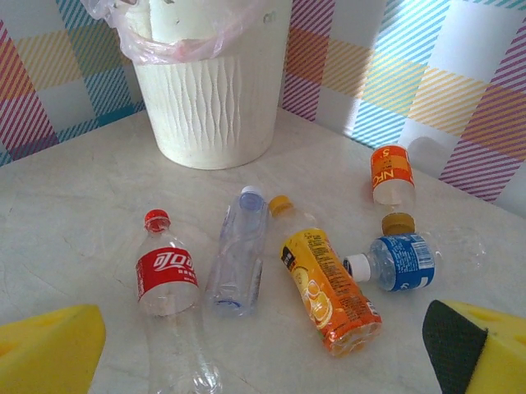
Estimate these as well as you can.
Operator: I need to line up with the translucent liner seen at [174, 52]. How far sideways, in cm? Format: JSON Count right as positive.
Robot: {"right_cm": -10.7}
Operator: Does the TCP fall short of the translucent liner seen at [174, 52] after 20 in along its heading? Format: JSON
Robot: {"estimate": false}
